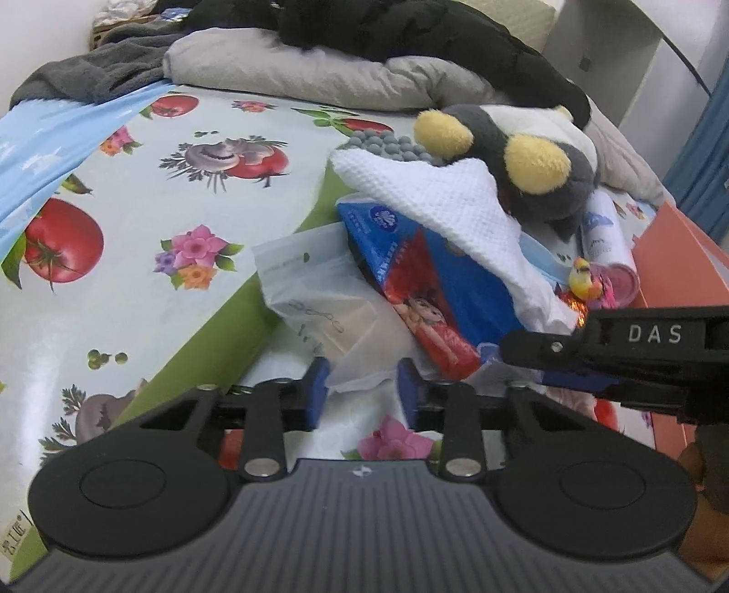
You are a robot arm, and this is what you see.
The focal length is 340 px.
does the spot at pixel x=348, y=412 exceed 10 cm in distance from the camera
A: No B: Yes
B: Yes

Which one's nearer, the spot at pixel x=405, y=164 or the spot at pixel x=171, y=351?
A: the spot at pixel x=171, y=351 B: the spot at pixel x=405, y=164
A: the spot at pixel x=171, y=351

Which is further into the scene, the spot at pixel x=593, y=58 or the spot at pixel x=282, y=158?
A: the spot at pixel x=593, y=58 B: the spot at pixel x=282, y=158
A: the spot at pixel x=593, y=58

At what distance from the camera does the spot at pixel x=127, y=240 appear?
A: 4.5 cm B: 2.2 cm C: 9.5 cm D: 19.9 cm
D: 19.9 cm

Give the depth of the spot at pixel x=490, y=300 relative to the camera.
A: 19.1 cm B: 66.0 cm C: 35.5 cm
A: 19.1 cm

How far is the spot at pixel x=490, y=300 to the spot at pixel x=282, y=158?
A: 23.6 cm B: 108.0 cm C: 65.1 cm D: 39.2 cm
A: 23.6 cm

